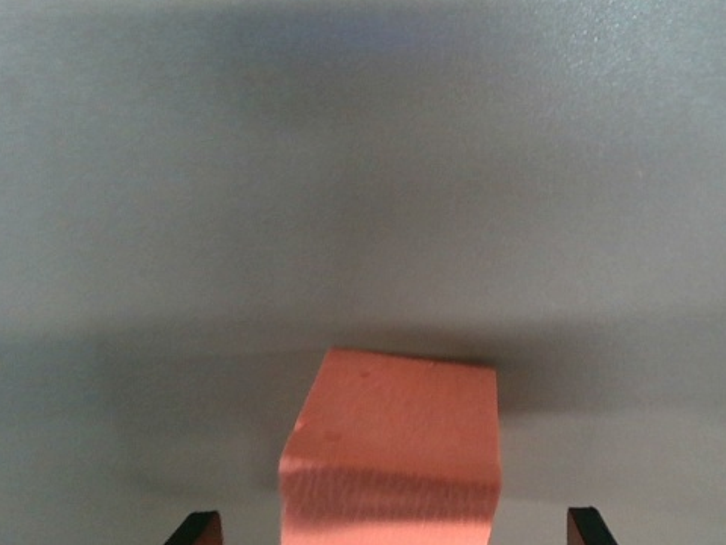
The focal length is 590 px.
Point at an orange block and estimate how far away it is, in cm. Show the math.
Position in the image: (389, 464)
Edges: (280, 475), (496, 503)
Span in pixels = √((496 − 280)² + (503 − 475)²) = 218 px
True span ≈ 5.5 cm
Depth = focal length × true span ÷ span in pixels = 590 × 5.5 ÷ 218 = 14.9 cm
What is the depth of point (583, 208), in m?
0.182
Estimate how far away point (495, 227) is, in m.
0.186
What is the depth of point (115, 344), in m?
0.211
